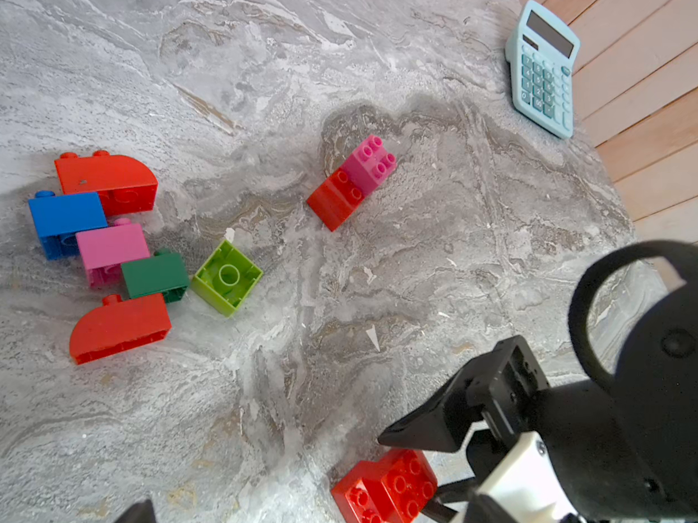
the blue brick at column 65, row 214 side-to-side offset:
left: 0.124 m
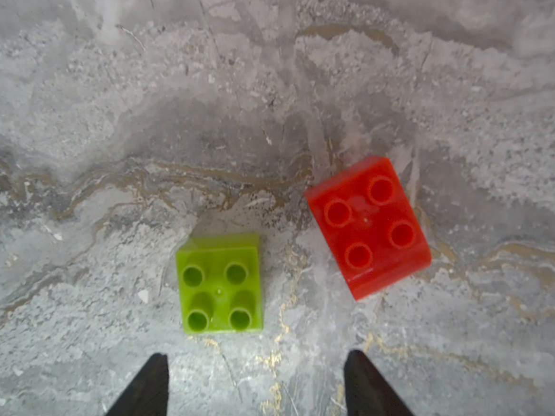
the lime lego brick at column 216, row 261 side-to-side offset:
left: 0.018 m
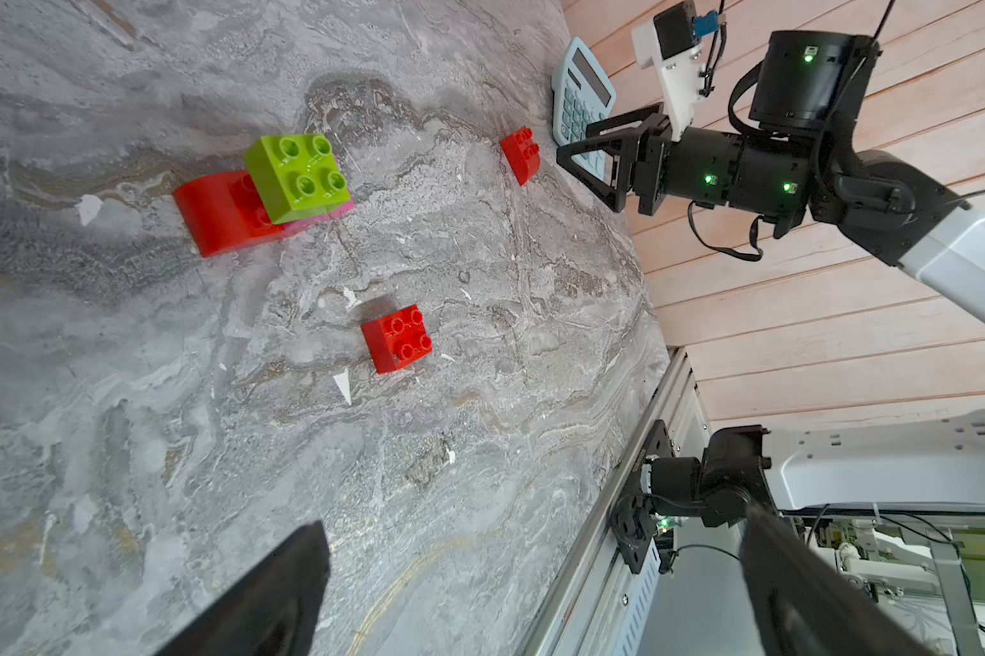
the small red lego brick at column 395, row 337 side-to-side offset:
left: 0.085 m
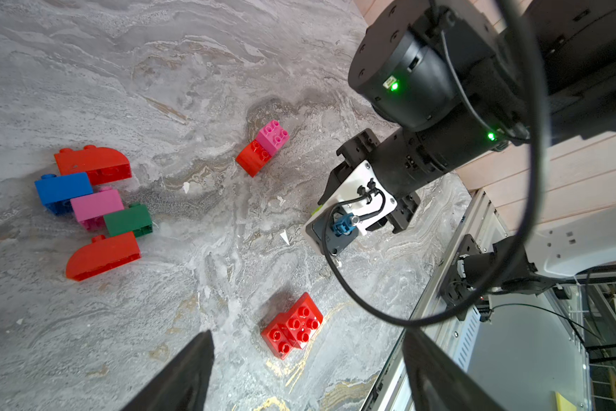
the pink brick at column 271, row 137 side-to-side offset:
left: 0.048 m
